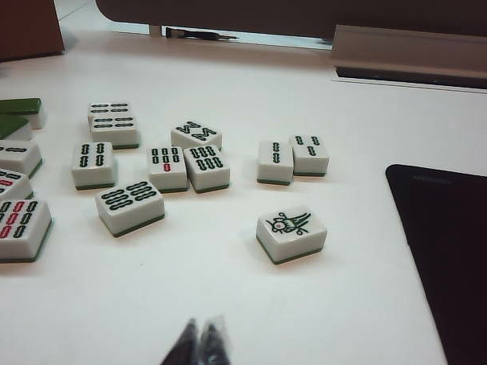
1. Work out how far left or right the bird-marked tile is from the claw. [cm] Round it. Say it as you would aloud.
Right by five centimetres.
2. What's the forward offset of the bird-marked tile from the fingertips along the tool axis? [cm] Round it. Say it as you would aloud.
Fifteen centimetres.
